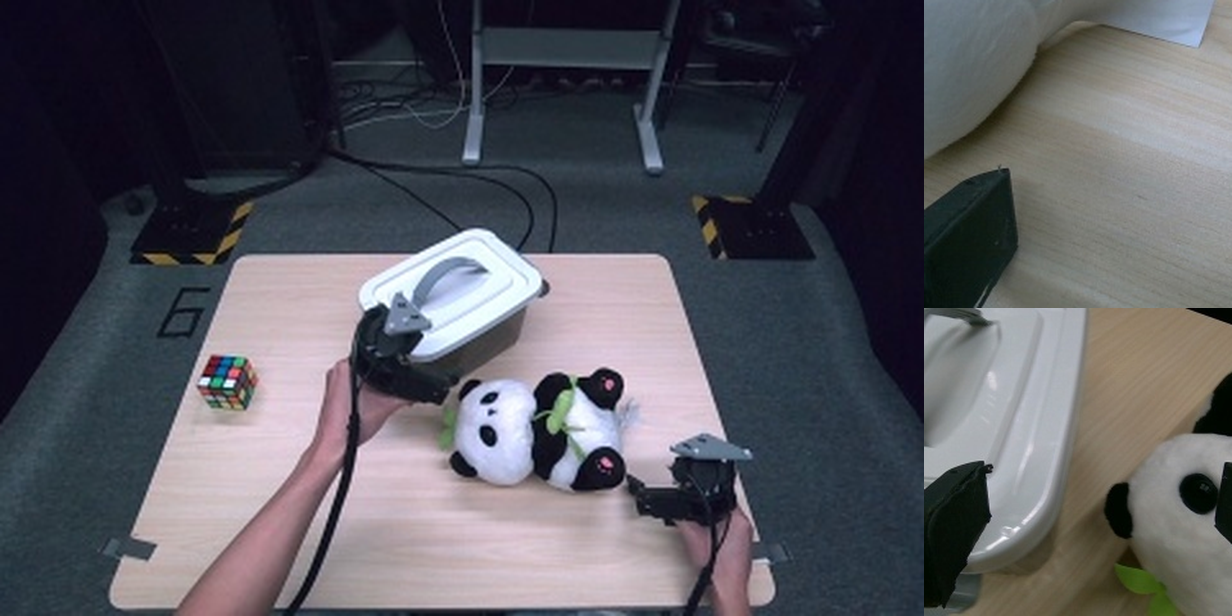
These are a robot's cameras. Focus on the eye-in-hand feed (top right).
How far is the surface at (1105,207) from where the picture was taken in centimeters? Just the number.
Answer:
10.4
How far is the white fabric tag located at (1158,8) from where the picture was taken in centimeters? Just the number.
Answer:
13.4
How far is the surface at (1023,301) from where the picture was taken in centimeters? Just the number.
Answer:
9.5
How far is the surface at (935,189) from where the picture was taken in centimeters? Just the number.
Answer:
11.7
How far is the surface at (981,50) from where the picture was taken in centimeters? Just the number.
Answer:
8.8
